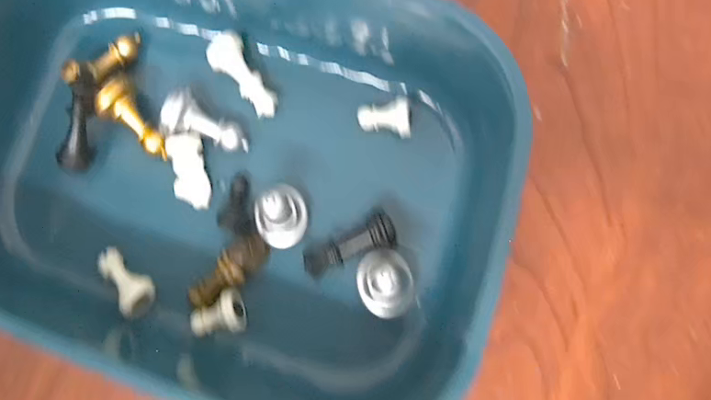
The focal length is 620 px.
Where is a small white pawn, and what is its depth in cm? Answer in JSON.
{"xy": [132, 285], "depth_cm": 28.9}
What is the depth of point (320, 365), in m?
0.28
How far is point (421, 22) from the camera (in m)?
0.25
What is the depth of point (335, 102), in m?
0.30
